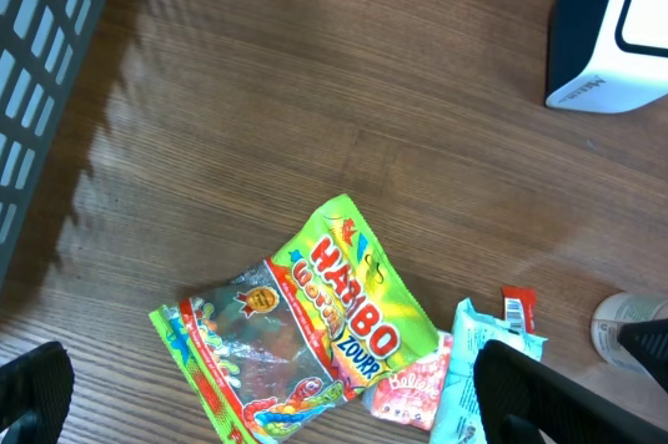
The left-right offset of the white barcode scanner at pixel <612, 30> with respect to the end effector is two hundred fifty-one millimetres right.
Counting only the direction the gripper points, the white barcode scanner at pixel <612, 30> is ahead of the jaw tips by two hundred sixty-two millimetres.
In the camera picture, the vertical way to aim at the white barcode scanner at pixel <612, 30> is up.
